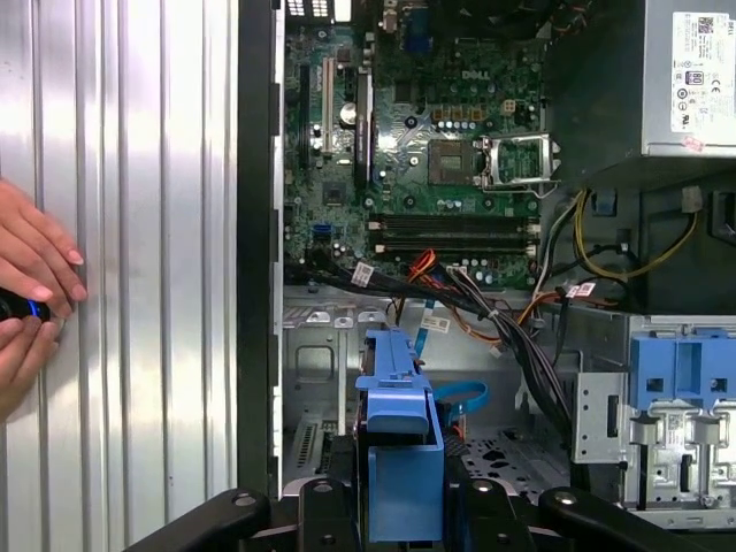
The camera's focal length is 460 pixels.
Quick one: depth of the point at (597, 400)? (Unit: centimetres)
29.6

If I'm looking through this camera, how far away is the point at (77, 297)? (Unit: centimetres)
43.0

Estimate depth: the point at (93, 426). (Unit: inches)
17.5

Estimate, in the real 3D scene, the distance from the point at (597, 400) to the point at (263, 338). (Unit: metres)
0.218

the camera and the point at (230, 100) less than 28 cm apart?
nope

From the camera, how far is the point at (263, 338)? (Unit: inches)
10.8

